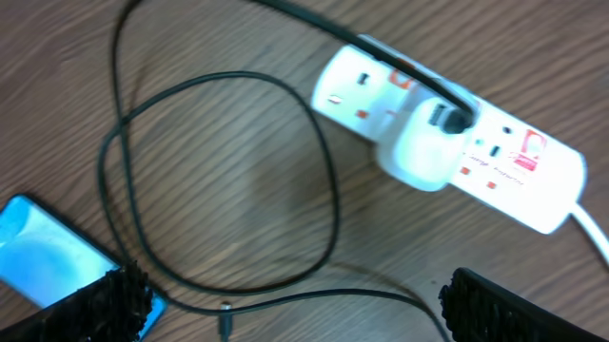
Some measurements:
### which is nearer, the point at x=414, y=124 or the point at x=222, y=327
point at x=414, y=124

### Let me know whether the point at x=73, y=202 is farther from the camera than 39 centimeters. Answer yes or no.
No.

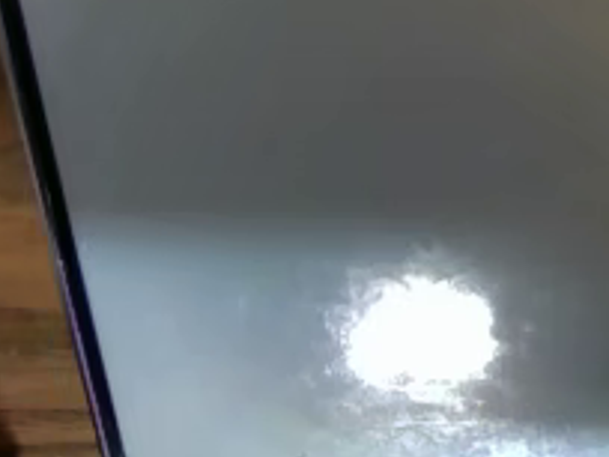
### Let me know whether the point at x=52, y=117 is farther from the camera than 16 centimeters. Answer yes or no.
No.

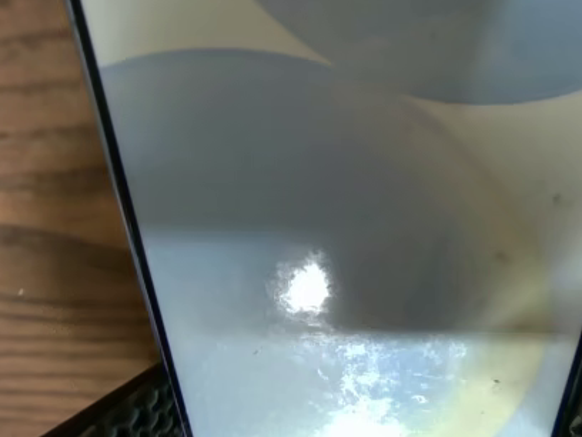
### Let me know whether the point at x=331, y=277 is farther from the camera than 20 centimeters. Answer yes or no.
No.

